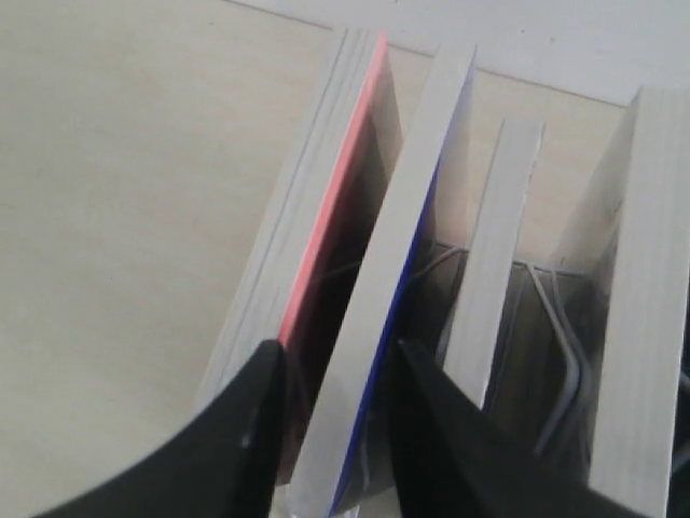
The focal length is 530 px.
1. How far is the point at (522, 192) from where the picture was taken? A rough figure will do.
15 cm
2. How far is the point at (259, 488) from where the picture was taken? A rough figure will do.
8 cm
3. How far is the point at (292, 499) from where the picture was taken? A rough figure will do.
13 cm
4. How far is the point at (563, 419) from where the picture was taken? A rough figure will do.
17 cm
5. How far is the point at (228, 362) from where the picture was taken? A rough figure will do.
14 cm
